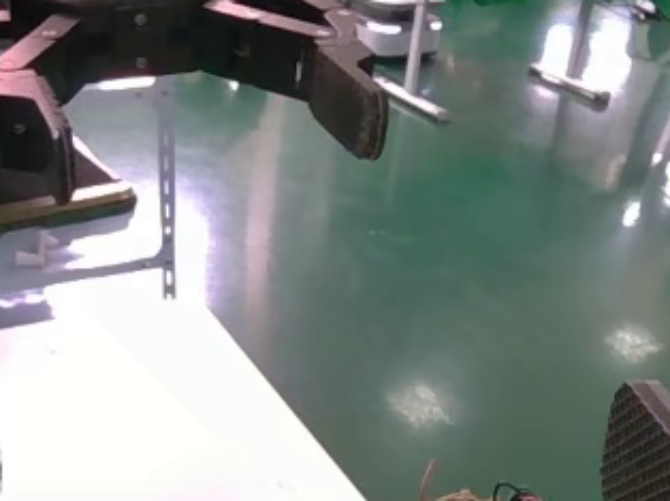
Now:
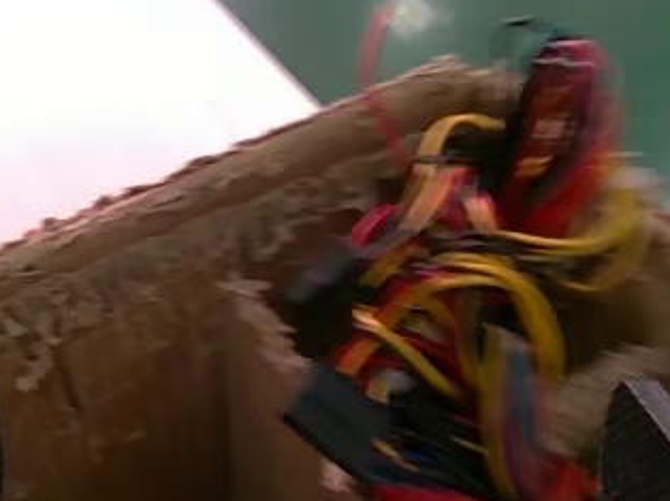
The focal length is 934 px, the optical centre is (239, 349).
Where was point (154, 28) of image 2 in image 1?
[247, 418]
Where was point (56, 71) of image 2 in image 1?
[171, 441]
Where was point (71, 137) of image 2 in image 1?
[180, 492]
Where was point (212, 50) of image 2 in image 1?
[290, 440]
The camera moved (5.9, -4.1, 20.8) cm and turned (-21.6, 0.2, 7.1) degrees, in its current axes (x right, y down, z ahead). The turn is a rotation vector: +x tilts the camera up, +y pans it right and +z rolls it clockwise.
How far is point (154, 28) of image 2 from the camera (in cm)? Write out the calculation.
Match in image 1: (247, 418)
Lens distortion: small
Corrected for the turn = (247, 418) rotated by (21.6, -0.2, -7.1) degrees = (230, 56)
Parallax in x = 230 − 154 = 76 px
Pixels from centre = 230 − 239 = -9 px
Depth = (focal length × move right − pixels from centre × move ahead) / parallax = (934 × 5.9 − (-9) × 20.8) / 76 = (5510.6 − (-187.2)) / 76 = 5697.8 / 76 = 75.0 cm
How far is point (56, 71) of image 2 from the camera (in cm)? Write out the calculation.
Match in image 1: (171, 441)
Lens distortion: small
Corrected for the turn = (171, 441) rotated by (21.6, -0.2, -7.1) degrees = (155, 91)
Parallax in x = 155 − 56 = 99 px
Pixels from centre = 155 − 239 = -84 px
Depth = (focal length × move right − pixels from centre × move ahead) / parallax = (934 × 5.9 − (-84) × 20.8) / 99 = (5510.6 − (-1747.2)) / 99 = 7257.8 / 99 = 73.3 cm
